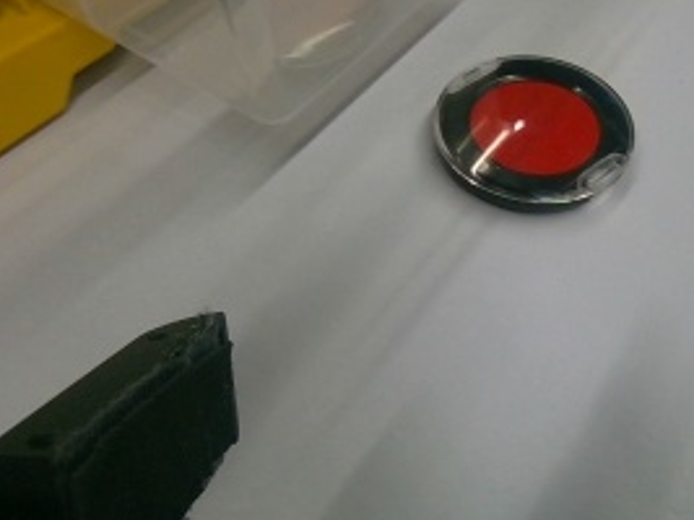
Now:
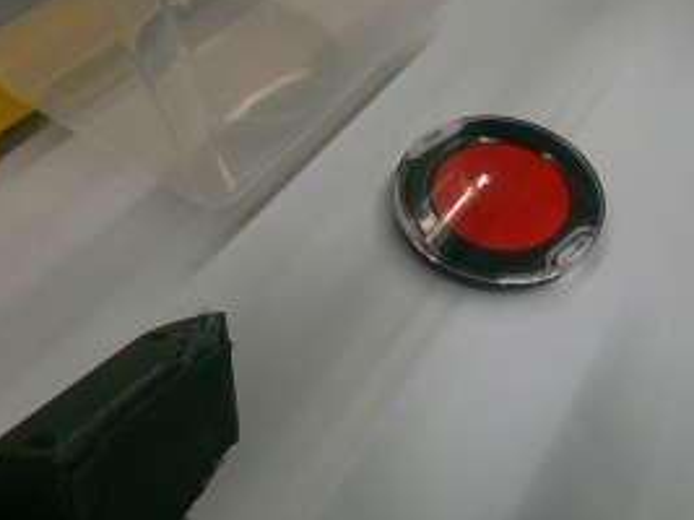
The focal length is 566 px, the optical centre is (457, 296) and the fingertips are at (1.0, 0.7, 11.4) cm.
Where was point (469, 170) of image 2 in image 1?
[504, 104]
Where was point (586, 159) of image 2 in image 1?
[616, 93]
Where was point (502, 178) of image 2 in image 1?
[536, 111]
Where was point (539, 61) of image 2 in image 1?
[574, 8]
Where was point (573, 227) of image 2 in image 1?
[603, 154]
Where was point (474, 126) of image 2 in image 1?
[509, 65]
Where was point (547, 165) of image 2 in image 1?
[578, 98]
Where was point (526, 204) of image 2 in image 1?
[558, 133]
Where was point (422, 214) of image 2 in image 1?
[460, 142]
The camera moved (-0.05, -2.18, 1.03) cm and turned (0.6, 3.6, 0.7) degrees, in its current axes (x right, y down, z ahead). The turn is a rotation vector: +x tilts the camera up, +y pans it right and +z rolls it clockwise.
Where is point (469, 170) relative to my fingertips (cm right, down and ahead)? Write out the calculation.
Match in image 1: (504, 104)
Lens distortion: small
With the camera's turn undone = (504, 104) rotated by (-0.6, -3.6, -0.7) degrees = (466, 111)
Parallax in y = 111 − 170 = -59 px
Pixels from centre = 111 − 296 = -185 px
Depth = (focal length × move down − pixels from centre × move ahead) ÷ parallax = (566 × (-2.18) − (-185) × 1.03) ÷ (-59) = (-1233.88 − (-190.55)) ÷ (-59) = -1043.33 ÷ (-59) = 17.7 cm
Right of the camera = (x − centre x) × depth ÷ focal length = (469 − 457) × 17.7 ÷ 566 = 0.4 cm
Down from the camera = (y − centre y) × depth ÷ focal length = (170 − 296) × 17.7 ÷ 566 = -3.9 cm
From the fingertips = (right, down, depth) − fingertips = (0.4, -3.9, 17.7) − (1.0, 0.7, 11.4) = (-0.6, -4.6, 6.3) cm
Between the fingers? no
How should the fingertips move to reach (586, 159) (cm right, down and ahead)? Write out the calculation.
Match in image 1: (616, 93)
Lens distortion: small
With the camera's turn undone = (616, 93) rotated by (-0.6, -3.6, -0.7) degrees = (575, 101)
Parallax in y = 101 − 159 = -58 px
Pixels from centre = 101 − 296 = -195 px
Depth = (focal length × move down − pixels from centre × move ahead) ÷ parallax = (566 × (-2.18) − (-195) × 1.03) ÷ (-58) = (-1233.88 − (-200.85)) ÷ (-58) = -1033.03 ÷ (-58) = 17.8 cm
Right of the camera = (x − centre x) × depth ÷ focal length = (586 − 457) × 17.8 ÷ 566 = 4.1 cm
Down from the camera = (y − centre y) × depth ÷ focal length = (159 − 296) × 17.8 ÷ 566 = -4.3 cm
From the fingertips = (right, down, depth) − fingertips = (4.1, -4.3, 17.8) − (1.0, 0.7, 11.4) = (3.1, -5.0, 6.4) cm
Between the fingers? no
